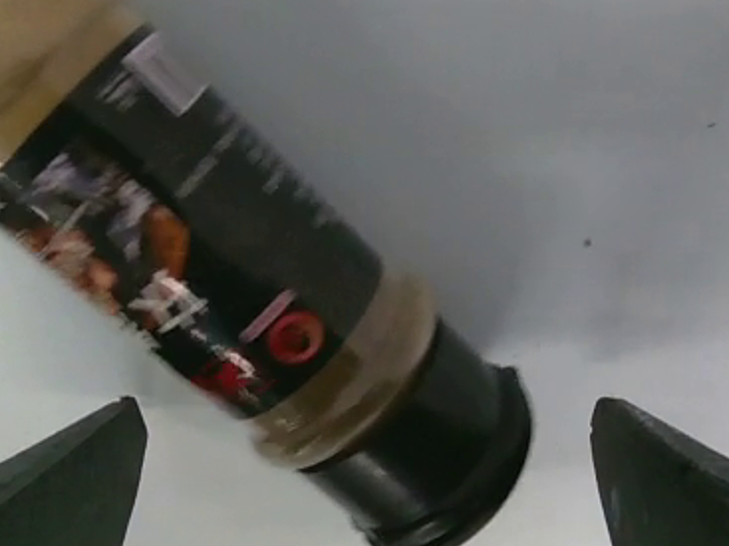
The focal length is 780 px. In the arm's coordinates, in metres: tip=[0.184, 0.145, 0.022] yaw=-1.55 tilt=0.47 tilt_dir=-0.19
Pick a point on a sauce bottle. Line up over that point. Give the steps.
Sauce bottle: pixel (54, 108)
Spot straight below the gripper: (362, 413)
Gap right in the image ≈ -0.043 m
Gap up in the image ≈ 0.062 m
Image right, in the arm's axes = (cos(yaw), sin(yaw)) = (cos(-1.55), sin(-1.55)) = (0.021, -1.000)
Image up, in the arm's axes = (-sin(yaw), cos(yaw)) = (1.000, 0.021)
Move = gap right · image right + gap up · image up = -0.043 · (0.021, -1.000) + 0.062 · (1.000, 0.021) = (0.061, 0.044) m
Goal = tip + move = (0.184, 0.145) + (0.061, 0.044) = (0.245, 0.189) m
Distance to move = √(0.061² + 0.044²) = 0.075 m
Lined up already (within 0.02 m)? 0.075 ≥ 0.02, so no
